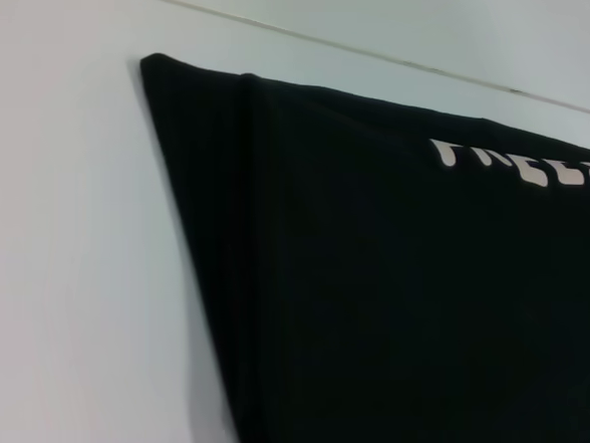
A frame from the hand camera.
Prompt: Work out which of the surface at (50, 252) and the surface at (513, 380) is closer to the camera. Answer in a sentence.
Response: Looking at the surface at (50, 252) and the surface at (513, 380), the camera sits closer to the surface at (50, 252).

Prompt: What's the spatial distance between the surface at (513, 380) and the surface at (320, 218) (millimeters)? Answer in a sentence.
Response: Measured point to point, the surface at (513, 380) and the surface at (320, 218) are 125 millimeters apart.

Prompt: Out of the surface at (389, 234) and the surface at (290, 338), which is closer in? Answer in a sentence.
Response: Between the surface at (389, 234) and the surface at (290, 338), the one that comes first in depth is the surface at (290, 338).

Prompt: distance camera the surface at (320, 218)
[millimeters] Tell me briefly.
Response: The depth of the surface at (320, 218) is 273 millimeters.

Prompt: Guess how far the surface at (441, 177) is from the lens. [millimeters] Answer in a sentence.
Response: The picture puts the surface at (441, 177) at a depth of 363 millimeters.

